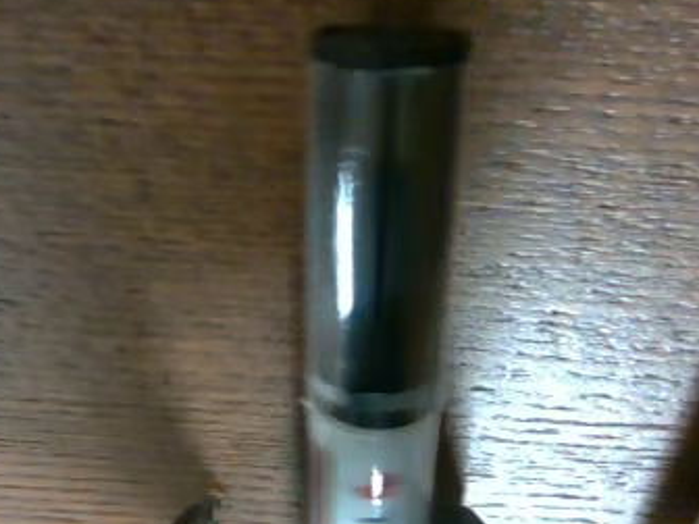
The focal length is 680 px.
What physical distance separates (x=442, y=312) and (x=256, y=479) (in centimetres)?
3.9

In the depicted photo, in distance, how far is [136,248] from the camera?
79 millimetres

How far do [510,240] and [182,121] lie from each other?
0.128 feet

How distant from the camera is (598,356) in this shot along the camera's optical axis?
0.086 meters

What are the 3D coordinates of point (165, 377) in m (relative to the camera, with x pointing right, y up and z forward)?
(-0.024, -0.015, 0.086)

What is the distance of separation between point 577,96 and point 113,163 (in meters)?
0.050

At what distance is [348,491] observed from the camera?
78 millimetres

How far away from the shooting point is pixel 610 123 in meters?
0.073

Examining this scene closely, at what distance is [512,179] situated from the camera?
0.076 m

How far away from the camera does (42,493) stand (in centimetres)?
9.5

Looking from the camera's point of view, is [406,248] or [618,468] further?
[618,468]

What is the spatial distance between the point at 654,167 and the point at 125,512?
0.084 metres

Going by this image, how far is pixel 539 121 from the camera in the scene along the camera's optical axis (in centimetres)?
7.3

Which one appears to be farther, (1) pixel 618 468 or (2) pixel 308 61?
(1) pixel 618 468

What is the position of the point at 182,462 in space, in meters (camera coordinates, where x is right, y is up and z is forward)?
(-0.023, -0.028, 0.093)

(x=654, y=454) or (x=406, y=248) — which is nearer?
(x=406, y=248)

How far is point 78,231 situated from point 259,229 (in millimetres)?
21

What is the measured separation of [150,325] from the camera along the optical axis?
3.27 inches

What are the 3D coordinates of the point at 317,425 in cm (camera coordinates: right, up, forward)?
(-0.4, -1.9, 7.8)

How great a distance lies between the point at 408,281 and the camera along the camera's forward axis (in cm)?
6.9

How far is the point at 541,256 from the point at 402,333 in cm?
2.1
